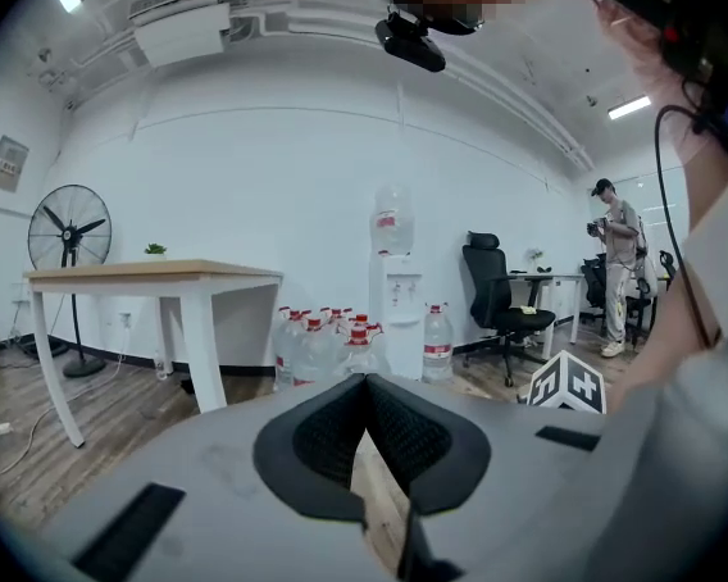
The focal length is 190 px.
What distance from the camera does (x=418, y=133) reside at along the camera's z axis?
4.719ft

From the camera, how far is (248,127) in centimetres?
108.0

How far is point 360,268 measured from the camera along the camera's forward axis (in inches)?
54.30

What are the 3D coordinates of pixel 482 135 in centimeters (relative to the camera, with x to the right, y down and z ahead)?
(139.3, -179.0, 165.8)

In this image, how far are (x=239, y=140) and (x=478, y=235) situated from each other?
2.140 meters

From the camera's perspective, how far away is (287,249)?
1.243 m

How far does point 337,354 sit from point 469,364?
123.1cm

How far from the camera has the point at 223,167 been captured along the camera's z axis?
1.070 m

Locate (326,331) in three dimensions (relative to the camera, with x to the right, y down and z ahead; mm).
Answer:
(-168, 181, 850)

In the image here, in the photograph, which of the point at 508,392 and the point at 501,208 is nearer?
the point at 508,392

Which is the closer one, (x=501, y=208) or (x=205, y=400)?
(x=205, y=400)

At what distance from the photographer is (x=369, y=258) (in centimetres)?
138.9

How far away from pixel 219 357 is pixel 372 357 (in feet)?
3.844

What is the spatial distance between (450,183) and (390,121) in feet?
2.590

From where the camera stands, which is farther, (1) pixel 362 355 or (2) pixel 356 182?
(2) pixel 356 182

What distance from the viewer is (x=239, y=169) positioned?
3.621ft

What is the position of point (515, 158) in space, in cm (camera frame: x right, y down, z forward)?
(200.3, -170.6, 183.3)

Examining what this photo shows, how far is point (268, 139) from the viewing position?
113.4 centimetres

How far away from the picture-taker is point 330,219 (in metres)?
1.299

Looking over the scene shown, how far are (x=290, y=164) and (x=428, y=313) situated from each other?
1.481 m

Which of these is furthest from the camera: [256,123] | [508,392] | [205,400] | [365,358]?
[256,123]

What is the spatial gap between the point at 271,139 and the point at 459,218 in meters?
1.700

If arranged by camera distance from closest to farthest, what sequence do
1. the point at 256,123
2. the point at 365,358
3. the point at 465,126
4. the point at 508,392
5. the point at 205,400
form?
the point at 205,400 < the point at 365,358 < the point at 508,392 < the point at 256,123 < the point at 465,126
